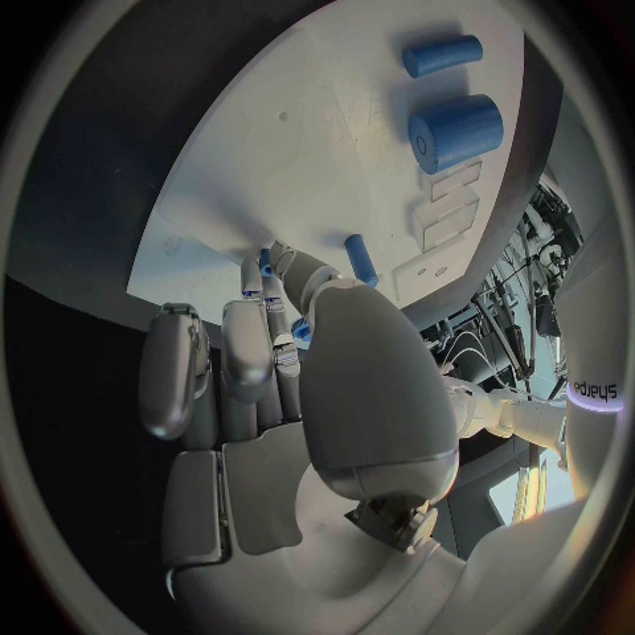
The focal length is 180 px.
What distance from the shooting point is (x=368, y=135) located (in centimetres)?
8.6

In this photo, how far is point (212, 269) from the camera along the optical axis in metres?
0.151

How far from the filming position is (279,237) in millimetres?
138

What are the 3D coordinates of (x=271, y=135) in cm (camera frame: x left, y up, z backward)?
(2.2, 7.9, -7.7)

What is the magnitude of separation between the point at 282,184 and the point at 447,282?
35.9 centimetres

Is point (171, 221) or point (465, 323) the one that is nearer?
point (171, 221)

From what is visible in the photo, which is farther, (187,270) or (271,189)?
(187,270)

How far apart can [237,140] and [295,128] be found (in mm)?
32

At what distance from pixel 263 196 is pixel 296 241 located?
0.046 metres

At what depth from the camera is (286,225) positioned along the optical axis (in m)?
0.130

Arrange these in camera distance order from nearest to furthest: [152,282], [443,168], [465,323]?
1. [443,168]
2. [152,282]
3. [465,323]

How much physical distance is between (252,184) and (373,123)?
81mm

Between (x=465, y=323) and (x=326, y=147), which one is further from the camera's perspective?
(x=465, y=323)

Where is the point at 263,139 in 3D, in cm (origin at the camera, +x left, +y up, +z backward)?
(2.7, 7.7, -7.8)

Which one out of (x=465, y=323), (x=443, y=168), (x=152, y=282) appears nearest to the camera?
(x=443, y=168)

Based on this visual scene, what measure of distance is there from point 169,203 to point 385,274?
23.6cm

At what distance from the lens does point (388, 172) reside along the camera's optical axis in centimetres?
10.9

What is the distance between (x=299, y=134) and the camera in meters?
0.080

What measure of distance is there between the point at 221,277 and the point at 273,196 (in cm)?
8.9

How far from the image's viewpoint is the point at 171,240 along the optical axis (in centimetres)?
11.3

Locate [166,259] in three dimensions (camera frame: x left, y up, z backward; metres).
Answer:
(0.129, 0.040, -0.124)

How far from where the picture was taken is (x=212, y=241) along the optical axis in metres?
0.118

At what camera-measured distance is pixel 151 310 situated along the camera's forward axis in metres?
0.162
